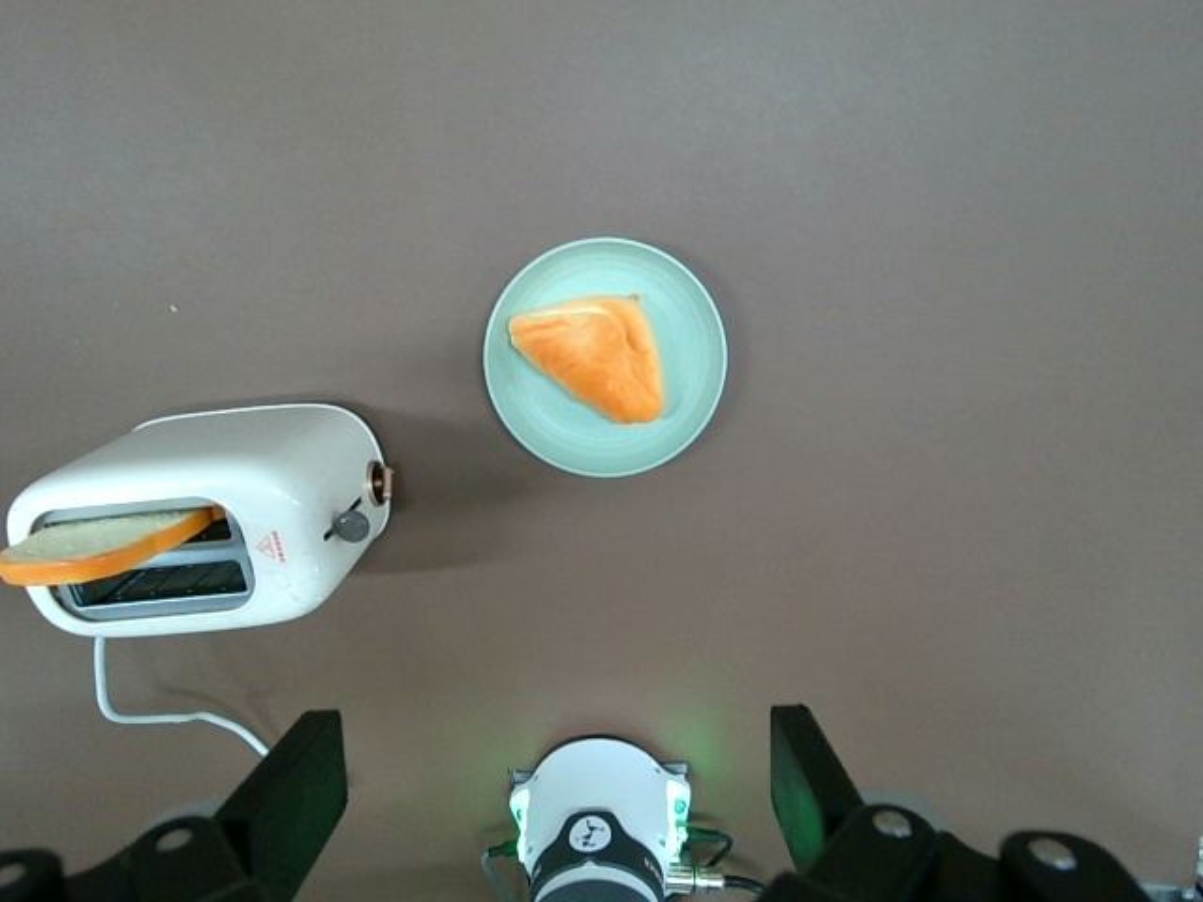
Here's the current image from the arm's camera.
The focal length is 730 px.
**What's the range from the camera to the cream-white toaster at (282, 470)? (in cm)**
~50.0 centimetres

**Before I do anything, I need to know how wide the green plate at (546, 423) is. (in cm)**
~20.2 centimetres

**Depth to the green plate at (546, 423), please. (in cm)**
~62.7 centimetres

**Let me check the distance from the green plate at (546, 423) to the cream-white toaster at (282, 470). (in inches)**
~8.5 inches

